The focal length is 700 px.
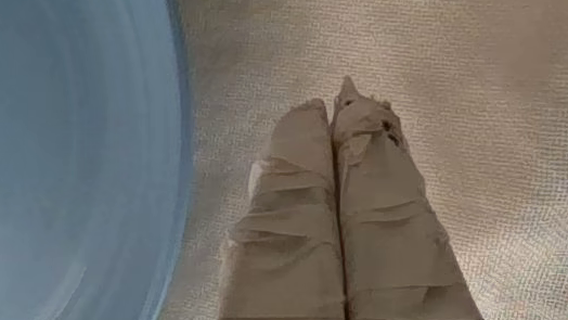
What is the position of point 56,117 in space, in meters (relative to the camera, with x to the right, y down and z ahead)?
(-0.053, -0.010, 0.162)

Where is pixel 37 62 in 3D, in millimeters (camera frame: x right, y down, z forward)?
(-58, -23, 163)

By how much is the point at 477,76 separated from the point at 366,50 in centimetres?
2.2

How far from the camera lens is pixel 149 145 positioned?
0.494 feet

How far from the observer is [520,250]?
13.3 centimetres

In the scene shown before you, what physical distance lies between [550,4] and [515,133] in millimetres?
24

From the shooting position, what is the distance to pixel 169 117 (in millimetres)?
145

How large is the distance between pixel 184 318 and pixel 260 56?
0.06m

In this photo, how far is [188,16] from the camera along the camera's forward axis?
15.5 centimetres

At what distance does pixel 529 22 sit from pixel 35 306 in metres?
0.13

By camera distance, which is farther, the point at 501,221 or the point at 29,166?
the point at 29,166

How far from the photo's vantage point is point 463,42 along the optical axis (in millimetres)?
135

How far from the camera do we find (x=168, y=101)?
145 millimetres

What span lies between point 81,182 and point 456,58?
3.45 inches

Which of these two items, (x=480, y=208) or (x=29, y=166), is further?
(x=29, y=166)

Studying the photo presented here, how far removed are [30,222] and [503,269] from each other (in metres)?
0.11

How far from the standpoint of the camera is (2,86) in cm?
16.7

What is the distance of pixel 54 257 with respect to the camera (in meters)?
0.17

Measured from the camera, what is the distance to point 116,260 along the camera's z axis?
156 mm

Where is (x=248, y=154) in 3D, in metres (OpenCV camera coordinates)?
(-0.008, -0.001, 0.151)
